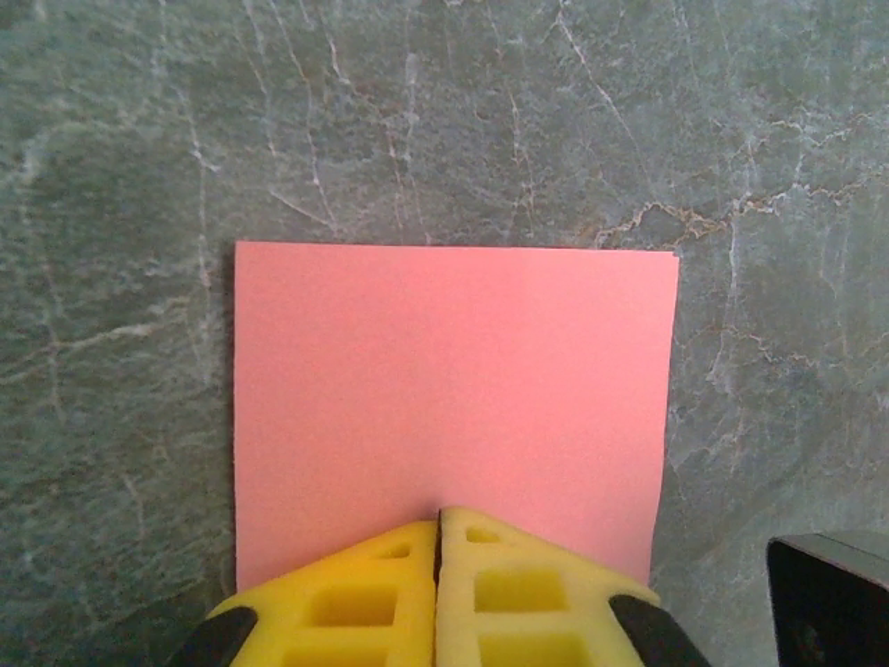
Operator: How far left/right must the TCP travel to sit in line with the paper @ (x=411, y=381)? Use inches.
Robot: 0.2 inches to the left.
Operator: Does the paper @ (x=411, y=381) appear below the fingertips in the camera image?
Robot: No.
